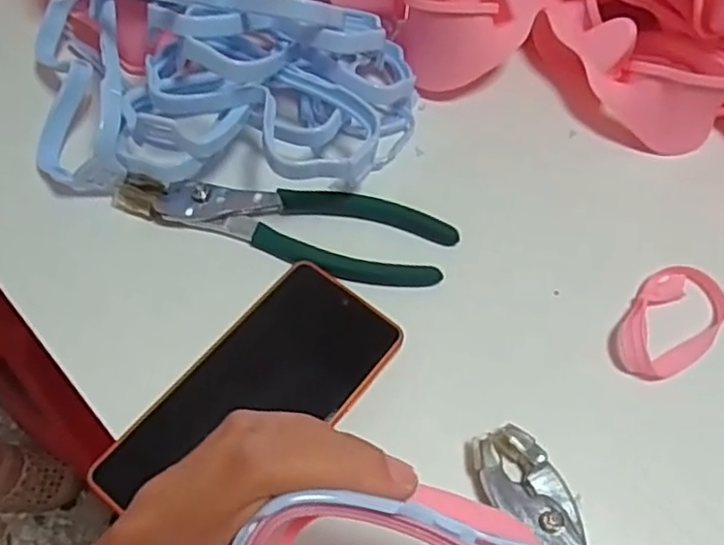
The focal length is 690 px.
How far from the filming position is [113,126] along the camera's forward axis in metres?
0.399

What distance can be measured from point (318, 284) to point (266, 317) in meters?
0.035

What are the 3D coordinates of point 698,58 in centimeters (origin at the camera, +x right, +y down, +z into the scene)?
(23.0, -14.6, 47.6)

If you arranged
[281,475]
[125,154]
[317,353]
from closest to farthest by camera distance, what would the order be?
[281,475], [317,353], [125,154]

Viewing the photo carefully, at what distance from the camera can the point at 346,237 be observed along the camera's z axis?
0.412m

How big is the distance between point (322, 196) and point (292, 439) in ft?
0.813

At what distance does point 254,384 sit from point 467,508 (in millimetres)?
145

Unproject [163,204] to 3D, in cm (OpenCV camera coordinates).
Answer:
(-12.3, -4.2, 42.8)

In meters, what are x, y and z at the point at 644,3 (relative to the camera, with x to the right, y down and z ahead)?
(0.189, -0.180, 0.465)

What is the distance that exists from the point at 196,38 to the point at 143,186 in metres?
0.094

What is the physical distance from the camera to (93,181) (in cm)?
41.4

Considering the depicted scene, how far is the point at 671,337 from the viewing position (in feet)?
1.320

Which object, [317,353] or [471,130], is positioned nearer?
[317,353]

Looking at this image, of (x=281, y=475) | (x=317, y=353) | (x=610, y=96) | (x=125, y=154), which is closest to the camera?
(x=281, y=475)

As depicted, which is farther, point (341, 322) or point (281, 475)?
point (341, 322)

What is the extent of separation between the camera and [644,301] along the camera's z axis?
0.402 metres

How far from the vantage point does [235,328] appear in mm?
380

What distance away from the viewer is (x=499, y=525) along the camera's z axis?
0.249m

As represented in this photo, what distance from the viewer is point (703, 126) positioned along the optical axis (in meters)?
0.469

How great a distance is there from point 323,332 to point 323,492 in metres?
0.181

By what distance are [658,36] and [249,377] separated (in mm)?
372

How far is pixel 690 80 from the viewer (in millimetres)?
435
